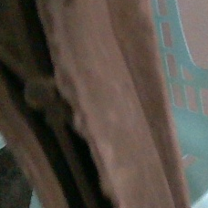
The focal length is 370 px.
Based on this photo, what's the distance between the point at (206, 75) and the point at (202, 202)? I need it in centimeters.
9.2 cm.
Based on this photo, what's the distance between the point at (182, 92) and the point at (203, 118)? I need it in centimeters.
2.8 cm.
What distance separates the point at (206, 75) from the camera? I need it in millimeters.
270 mm.
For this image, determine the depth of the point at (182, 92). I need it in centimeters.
30.2 cm.
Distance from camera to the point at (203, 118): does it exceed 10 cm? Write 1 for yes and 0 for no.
1
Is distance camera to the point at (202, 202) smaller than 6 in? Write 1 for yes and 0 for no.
0
